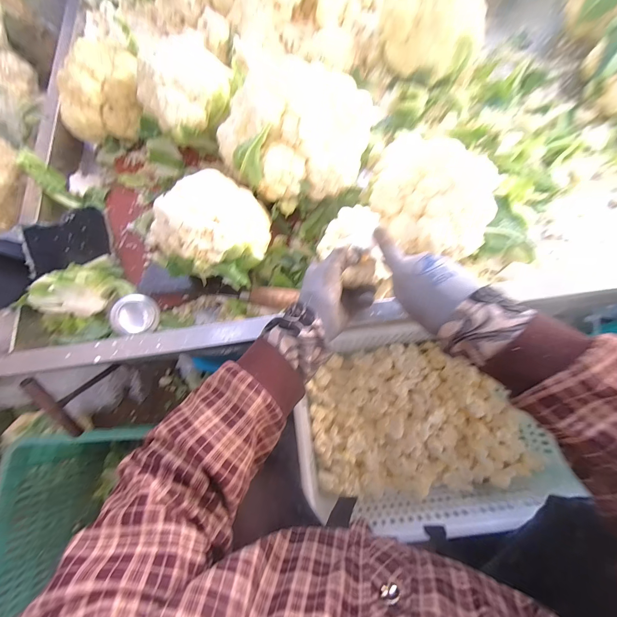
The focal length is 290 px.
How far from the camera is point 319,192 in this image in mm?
430

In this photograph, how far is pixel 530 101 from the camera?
1.942 feet

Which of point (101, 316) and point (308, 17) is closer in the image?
point (101, 316)

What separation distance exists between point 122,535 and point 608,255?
2.380 ft

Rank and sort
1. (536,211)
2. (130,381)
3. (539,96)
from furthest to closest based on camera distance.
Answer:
(130,381) → (539,96) → (536,211)

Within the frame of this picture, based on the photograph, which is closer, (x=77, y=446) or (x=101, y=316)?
(x=101, y=316)

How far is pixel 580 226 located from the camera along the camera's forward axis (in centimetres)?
51.3

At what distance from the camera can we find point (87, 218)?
1.486ft

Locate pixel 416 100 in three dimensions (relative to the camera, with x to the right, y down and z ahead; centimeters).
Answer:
(21.4, -41.0, 56.5)

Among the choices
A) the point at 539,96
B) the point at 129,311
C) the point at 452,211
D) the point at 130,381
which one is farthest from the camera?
the point at 130,381

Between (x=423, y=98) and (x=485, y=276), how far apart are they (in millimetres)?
382

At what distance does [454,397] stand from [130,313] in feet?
2.163

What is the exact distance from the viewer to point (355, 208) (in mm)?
387

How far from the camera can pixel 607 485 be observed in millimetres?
213

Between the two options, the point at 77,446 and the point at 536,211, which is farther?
the point at 77,446

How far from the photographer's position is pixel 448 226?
38.4cm

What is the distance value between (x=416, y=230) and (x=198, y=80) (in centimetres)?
37.3

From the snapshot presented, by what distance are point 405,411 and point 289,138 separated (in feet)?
1.952

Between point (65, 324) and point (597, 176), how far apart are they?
3.167 ft

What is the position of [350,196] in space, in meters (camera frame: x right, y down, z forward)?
(0.071, -0.190, 0.487)

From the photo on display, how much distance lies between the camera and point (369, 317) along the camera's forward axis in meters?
0.393

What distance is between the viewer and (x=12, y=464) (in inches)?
21.47

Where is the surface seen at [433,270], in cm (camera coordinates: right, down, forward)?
(12.8, -3.9, 29.3)
